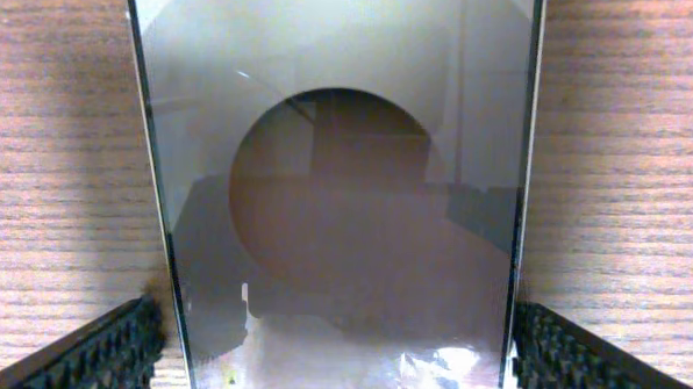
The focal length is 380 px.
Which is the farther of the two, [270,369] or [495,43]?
[270,369]

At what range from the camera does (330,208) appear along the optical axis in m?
0.09

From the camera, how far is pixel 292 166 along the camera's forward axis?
0.278 ft

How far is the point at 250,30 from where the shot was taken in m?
0.08

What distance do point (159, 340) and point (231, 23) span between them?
0.08m

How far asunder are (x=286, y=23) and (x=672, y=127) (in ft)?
0.29

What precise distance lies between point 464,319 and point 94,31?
109 millimetres

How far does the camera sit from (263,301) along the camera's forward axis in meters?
0.09

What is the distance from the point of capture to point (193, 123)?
8.2 cm

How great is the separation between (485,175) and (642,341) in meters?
0.07

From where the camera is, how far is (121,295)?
0.319 ft

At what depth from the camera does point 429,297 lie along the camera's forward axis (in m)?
0.09

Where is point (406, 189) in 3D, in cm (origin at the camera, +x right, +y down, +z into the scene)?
(1.4, -0.1, 8.6)

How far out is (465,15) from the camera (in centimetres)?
7.5

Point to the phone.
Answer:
(342,214)

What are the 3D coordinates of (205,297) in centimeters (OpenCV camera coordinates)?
(-3.5, 2.6, 9.4)

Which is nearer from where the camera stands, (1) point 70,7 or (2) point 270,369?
(1) point 70,7
